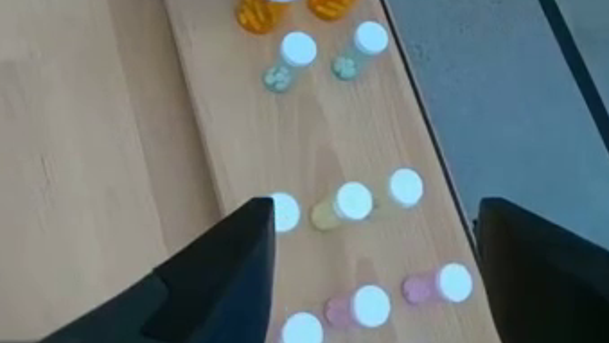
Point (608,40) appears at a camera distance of 2.048 m.
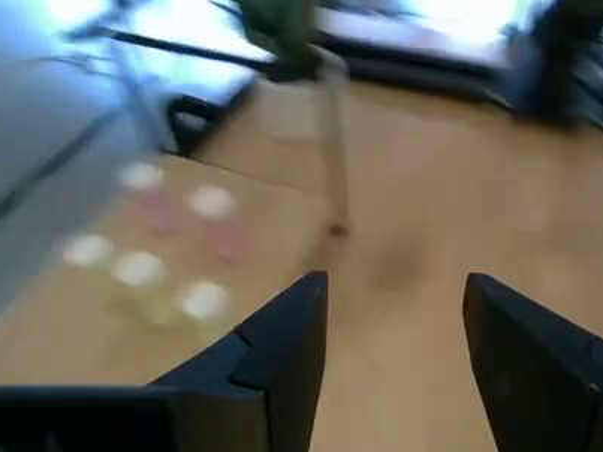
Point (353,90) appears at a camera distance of 0.630 m.
